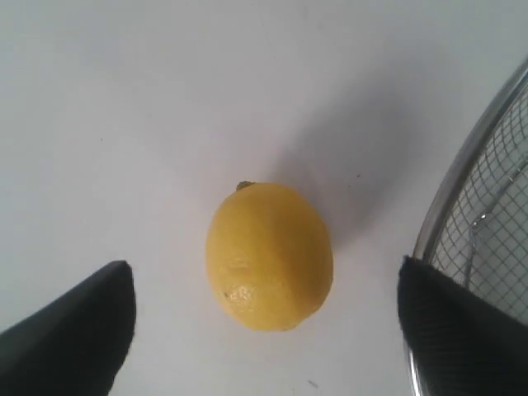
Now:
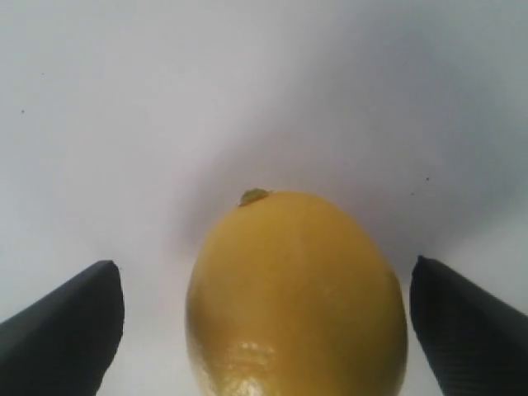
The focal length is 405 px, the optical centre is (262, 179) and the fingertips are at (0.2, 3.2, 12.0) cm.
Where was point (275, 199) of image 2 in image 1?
[256, 186]
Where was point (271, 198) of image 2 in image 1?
[253, 185]
